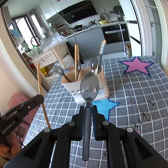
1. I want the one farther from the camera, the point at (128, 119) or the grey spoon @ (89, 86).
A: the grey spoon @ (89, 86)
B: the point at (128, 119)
B
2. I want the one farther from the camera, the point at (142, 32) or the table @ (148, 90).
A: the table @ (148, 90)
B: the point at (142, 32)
B
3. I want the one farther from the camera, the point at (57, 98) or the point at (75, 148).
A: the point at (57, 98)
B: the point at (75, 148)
A
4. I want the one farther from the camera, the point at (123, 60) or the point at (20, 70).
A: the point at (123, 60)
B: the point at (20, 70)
B
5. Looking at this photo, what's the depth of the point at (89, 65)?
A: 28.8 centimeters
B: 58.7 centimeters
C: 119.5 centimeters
B
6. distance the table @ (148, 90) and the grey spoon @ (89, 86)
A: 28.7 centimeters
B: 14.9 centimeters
A
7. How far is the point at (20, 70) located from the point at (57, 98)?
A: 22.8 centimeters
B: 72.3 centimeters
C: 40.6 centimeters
B
